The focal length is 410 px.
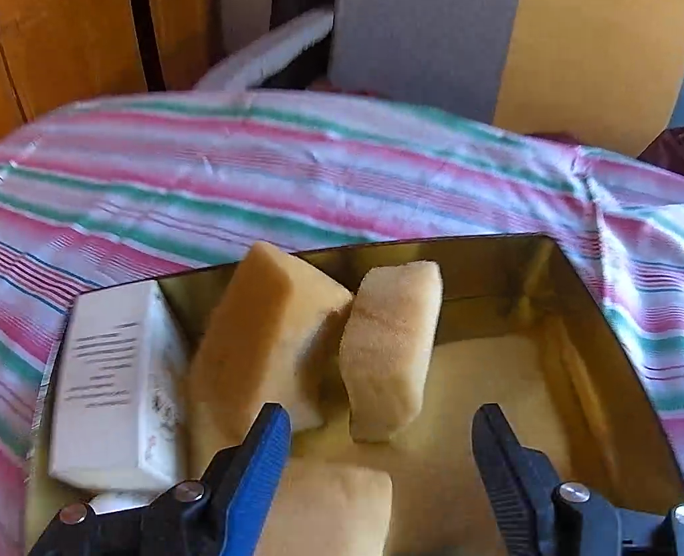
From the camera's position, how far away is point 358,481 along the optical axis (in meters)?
0.149

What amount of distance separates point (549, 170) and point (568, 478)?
0.268m

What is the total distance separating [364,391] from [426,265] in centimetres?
6.5

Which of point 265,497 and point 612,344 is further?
point 612,344

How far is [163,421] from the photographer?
16.5 centimetres

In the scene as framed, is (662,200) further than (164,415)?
Yes

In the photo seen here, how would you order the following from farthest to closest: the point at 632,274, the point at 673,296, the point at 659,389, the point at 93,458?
the point at 632,274 > the point at 673,296 > the point at 659,389 > the point at 93,458

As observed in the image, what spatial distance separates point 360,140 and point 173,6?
928 millimetres

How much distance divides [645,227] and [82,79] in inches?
40.93

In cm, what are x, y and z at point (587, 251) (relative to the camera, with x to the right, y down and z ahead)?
(18.0, -2.2, 26.5)

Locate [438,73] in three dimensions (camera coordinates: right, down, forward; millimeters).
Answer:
(194, -434, 775)

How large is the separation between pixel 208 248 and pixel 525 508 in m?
0.261

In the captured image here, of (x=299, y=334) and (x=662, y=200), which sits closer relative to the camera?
(x=299, y=334)

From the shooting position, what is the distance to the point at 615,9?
0.545 m

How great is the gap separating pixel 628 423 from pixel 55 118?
28.82 inches

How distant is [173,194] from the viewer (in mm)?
326

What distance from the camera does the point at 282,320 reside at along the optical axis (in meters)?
0.155

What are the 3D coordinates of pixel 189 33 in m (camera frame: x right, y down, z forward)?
(-0.449, -0.700, 0.974)

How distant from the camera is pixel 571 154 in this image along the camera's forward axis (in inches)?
15.69

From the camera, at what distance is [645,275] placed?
0.867 feet

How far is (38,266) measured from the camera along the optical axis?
28.4 cm

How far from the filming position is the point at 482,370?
0.212 m

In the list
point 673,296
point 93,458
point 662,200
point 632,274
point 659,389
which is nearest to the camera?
point 93,458
